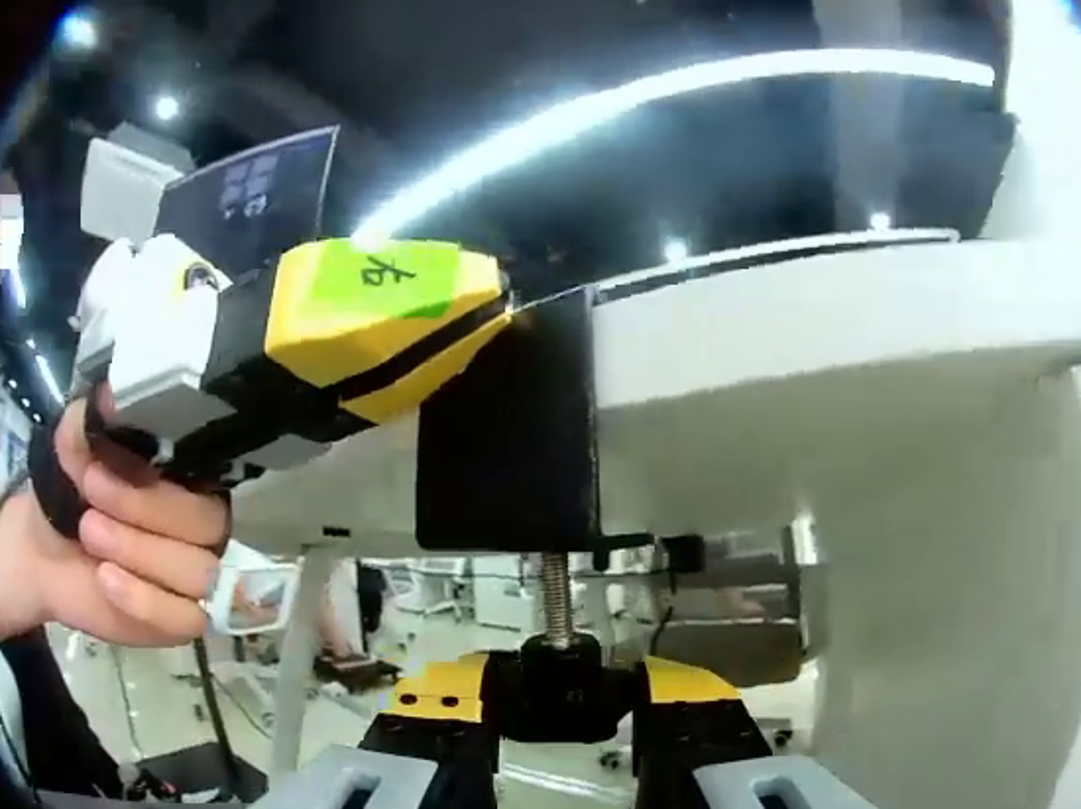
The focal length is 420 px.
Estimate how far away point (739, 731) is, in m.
0.065
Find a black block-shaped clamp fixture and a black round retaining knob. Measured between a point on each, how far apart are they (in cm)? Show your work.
Black block-shaped clamp fixture: pixel (508, 440), depth ≈ 8.5 cm
Black round retaining knob: pixel (563, 690), depth ≈ 9.4 cm
Difference in the image plane ≈ 6.4 cm
Depth difference = 9.4 − 8.5 = 0.9 cm
Total distance = √(difference in the image plane² + depth difference²) = √(6.4² + 0.9²) = 6.5 cm
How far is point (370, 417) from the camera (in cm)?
9.9
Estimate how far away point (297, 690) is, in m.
0.527
